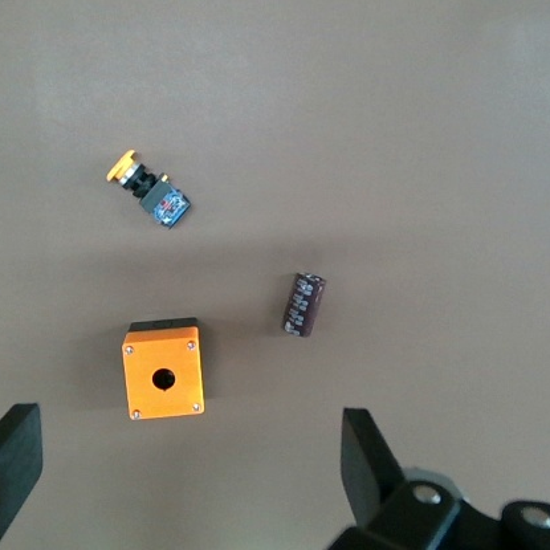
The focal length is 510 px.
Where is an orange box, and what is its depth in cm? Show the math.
Position in the image: (163, 371)
Edge pixels: (125, 372), (200, 365)
Apparent size = sqrt((200 - 125)**2 + (372 - 365)**2) = 75 px
Actual size ~ 7.1 cm
Distance = focal length * actual size / apparent size = 510 * 7.1 / 75 = 48.3 cm
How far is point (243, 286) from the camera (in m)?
0.540
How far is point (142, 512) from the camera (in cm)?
57.6
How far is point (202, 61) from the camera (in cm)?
49.9
